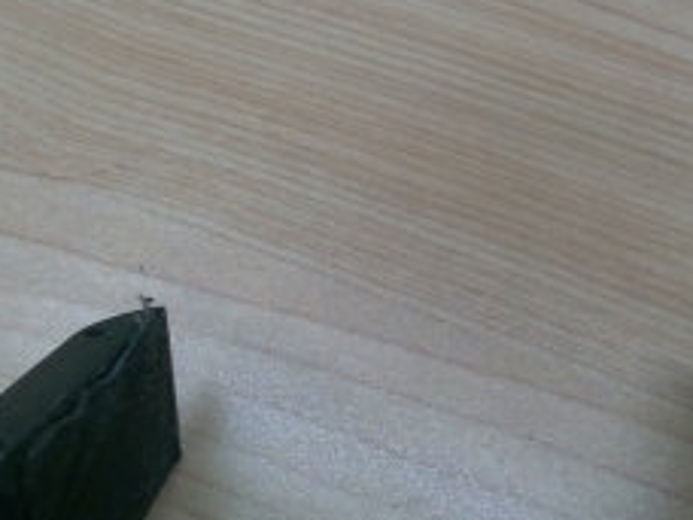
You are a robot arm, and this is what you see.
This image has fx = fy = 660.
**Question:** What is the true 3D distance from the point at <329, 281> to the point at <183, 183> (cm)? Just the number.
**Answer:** 3.5

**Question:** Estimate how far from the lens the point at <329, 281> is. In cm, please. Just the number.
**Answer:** 11.4

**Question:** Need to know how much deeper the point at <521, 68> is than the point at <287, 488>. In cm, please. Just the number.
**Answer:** 4.0

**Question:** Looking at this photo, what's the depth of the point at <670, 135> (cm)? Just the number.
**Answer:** 12.5

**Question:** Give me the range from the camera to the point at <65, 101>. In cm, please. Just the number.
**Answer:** 13.8

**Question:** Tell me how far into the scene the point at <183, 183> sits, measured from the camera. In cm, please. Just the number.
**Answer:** 12.6

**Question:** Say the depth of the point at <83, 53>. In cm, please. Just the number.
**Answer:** 14.5

